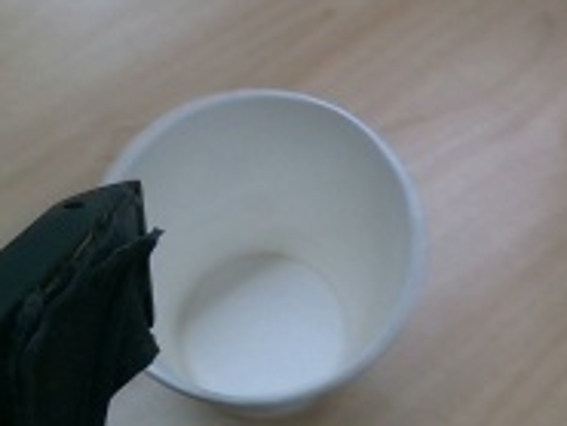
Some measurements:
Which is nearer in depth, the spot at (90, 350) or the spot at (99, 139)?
spot at (90, 350)

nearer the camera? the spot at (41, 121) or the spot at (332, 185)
spot at (332, 185)

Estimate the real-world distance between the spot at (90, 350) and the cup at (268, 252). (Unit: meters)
0.146

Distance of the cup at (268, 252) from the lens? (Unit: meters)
0.227

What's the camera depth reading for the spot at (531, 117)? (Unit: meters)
0.255

